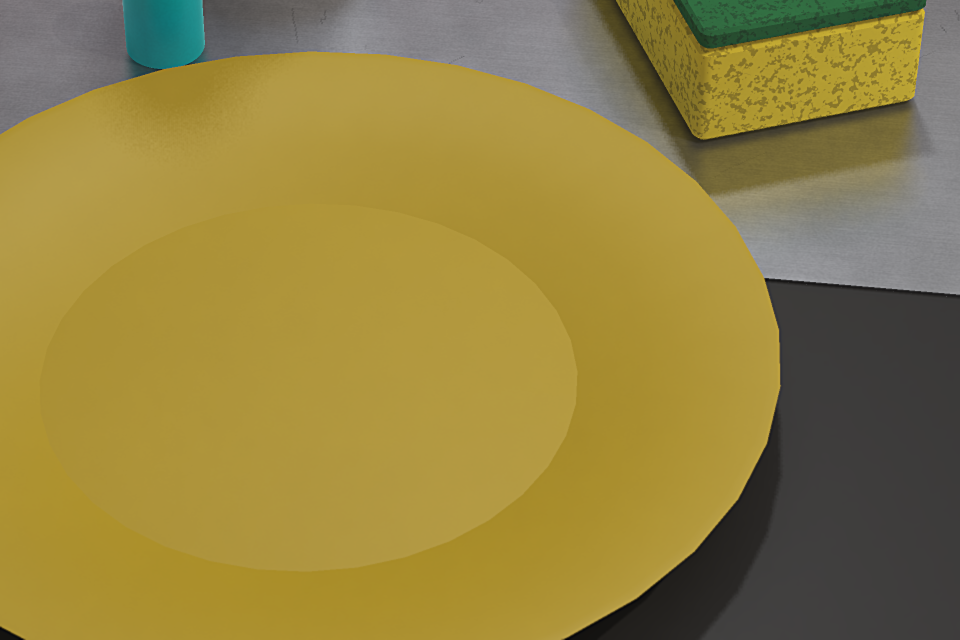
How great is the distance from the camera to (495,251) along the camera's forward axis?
32.65 inches

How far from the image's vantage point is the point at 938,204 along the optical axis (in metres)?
0.85

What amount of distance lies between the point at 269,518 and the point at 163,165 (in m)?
0.13

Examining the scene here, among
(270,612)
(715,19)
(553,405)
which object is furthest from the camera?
(715,19)

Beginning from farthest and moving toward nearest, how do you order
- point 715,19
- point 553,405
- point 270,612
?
point 715,19 → point 553,405 → point 270,612

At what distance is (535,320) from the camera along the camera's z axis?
2.656ft

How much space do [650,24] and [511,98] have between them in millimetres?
54

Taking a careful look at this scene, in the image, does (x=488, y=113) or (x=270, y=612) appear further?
(x=488, y=113)

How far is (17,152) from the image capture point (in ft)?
2.75

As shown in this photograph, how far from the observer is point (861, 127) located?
34.48 inches

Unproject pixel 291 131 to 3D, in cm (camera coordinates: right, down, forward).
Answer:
(-5.1, -5.1, 85.5)

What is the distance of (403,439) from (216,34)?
0.586 feet

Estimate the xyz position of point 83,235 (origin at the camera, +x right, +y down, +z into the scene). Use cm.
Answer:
(-10.3, -2.2, 82.7)

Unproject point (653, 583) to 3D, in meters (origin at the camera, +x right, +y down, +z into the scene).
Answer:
(0.040, 0.060, 0.724)

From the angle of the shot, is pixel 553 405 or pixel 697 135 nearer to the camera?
pixel 553 405

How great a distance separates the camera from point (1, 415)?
777mm

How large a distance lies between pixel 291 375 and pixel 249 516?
0.05 meters

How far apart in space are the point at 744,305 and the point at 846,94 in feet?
0.34

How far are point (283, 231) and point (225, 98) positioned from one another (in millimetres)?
48

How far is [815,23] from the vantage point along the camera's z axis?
0.85 meters

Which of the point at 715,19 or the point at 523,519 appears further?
the point at 715,19

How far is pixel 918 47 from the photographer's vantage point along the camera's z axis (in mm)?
871

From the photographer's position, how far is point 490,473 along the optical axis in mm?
768
